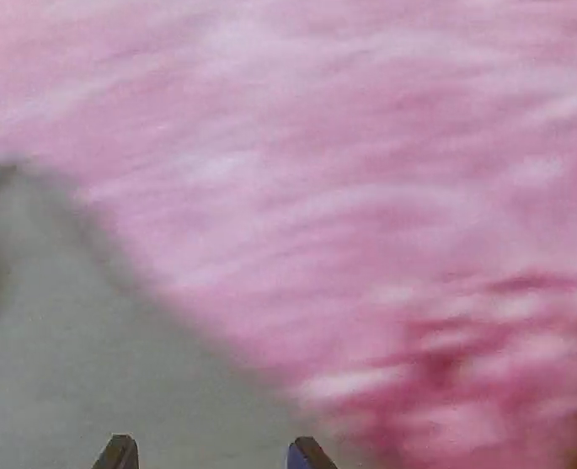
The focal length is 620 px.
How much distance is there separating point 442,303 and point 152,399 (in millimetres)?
136

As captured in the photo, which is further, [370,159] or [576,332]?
[370,159]

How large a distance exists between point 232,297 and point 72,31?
1.075 ft

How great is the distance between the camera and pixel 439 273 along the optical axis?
0.810 feet

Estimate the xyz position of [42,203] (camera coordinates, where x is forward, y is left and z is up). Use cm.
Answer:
(38.0, 15.6, 2.2)

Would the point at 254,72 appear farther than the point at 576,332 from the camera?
Yes

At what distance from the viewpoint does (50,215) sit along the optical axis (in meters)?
0.372

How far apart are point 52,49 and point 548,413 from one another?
0.456 meters

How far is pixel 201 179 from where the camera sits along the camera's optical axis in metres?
0.335

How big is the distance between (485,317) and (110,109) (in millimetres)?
286

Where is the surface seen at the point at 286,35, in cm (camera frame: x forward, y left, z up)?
(37.4, -0.2, 12.2)

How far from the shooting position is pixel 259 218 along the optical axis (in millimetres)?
301

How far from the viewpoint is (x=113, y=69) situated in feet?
1.412

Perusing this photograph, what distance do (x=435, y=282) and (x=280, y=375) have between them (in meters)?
0.073

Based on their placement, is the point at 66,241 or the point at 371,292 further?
the point at 66,241

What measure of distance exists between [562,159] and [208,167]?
0.599 ft

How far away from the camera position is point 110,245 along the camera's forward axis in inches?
13.26

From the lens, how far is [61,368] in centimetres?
30.2

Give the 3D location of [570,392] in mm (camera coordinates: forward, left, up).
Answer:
(206, -104, -54)

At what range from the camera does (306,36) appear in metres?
0.366

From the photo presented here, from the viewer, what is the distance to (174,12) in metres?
0.441
